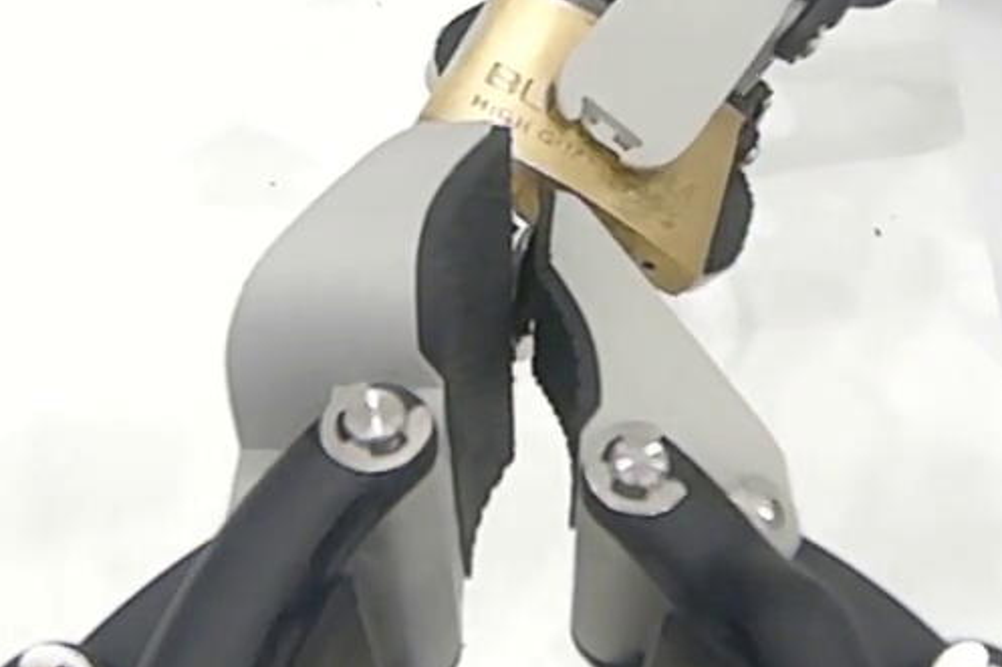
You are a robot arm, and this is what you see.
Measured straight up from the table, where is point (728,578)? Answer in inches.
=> It's 7.4 inches up.
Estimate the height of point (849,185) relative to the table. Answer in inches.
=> It's 0.0 inches up.
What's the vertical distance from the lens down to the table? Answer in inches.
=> The camera is at 10.3 inches.
